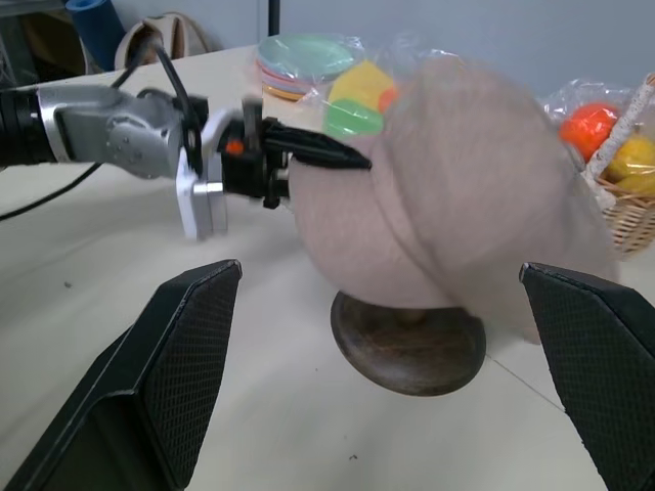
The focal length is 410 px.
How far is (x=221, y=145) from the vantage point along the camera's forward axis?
278 mm

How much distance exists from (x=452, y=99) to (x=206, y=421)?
20.7 cm

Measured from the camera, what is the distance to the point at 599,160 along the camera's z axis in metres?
0.445

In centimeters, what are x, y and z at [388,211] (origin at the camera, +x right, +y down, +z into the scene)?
(4.0, -2.0, 24.2)

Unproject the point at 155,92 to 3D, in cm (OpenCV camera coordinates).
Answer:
(-12.6, -11.5, 30.2)

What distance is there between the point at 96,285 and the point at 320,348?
0.740ft

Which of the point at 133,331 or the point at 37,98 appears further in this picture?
the point at 37,98

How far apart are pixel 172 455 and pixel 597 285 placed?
8.3 cm

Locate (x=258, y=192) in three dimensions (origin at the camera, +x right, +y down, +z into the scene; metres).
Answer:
(-0.047, -0.038, 0.299)

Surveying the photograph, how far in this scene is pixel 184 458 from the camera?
0.228 ft

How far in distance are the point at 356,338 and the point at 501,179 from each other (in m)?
0.200

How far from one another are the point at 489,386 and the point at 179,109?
13.17 inches

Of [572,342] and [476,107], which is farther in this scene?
[476,107]

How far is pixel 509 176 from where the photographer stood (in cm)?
20.0

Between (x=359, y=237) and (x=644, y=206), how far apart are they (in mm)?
386

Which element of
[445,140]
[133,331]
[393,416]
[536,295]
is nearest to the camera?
[133,331]

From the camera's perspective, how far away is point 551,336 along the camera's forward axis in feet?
0.300

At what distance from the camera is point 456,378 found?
34.0 centimetres

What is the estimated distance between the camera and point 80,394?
57 millimetres

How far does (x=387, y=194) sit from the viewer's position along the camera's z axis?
0.245 meters

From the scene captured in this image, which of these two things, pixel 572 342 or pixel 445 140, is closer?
pixel 572 342

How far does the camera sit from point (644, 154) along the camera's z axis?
1.459 feet

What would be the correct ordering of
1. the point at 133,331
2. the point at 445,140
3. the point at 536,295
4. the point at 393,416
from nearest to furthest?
1. the point at 133,331
2. the point at 536,295
3. the point at 445,140
4. the point at 393,416
